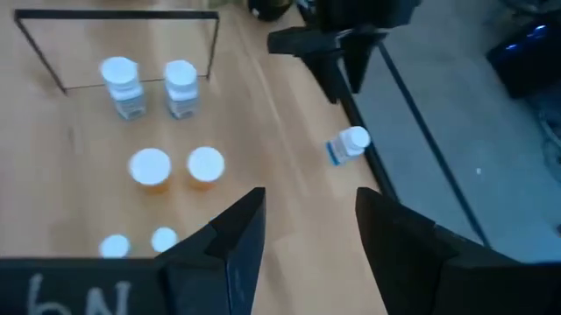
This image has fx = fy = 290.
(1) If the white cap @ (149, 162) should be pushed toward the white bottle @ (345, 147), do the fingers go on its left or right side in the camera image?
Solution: Left
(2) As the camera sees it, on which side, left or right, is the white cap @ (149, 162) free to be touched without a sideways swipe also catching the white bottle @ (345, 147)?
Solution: Left
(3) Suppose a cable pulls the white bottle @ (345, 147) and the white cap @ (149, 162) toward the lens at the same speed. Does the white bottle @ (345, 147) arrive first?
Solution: No
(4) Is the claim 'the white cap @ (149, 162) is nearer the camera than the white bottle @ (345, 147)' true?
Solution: Yes
